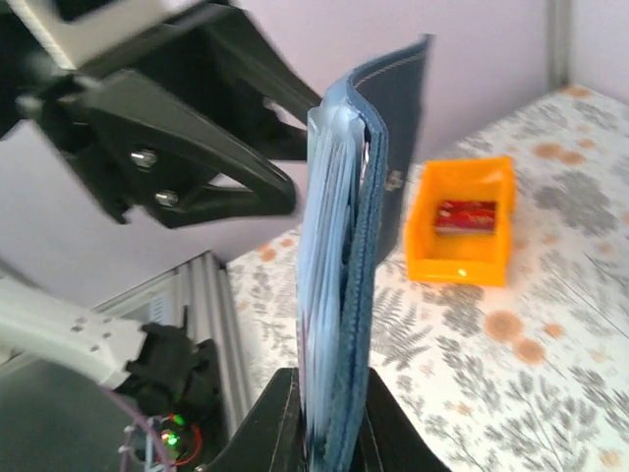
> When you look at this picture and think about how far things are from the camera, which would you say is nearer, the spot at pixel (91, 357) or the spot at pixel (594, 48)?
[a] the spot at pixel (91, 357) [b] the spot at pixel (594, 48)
a
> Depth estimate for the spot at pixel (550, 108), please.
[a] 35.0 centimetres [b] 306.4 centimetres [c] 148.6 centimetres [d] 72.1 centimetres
d
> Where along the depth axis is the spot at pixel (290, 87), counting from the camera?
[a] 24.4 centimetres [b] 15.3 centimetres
b
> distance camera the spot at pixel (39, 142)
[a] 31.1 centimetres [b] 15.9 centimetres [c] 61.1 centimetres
c
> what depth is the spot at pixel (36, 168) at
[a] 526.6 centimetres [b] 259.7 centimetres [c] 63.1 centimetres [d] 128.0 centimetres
c
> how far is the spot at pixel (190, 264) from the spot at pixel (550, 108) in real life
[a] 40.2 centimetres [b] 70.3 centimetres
b
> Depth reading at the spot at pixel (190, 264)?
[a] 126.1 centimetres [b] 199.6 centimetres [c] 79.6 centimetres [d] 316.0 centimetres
c
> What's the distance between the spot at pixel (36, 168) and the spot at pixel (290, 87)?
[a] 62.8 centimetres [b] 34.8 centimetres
a
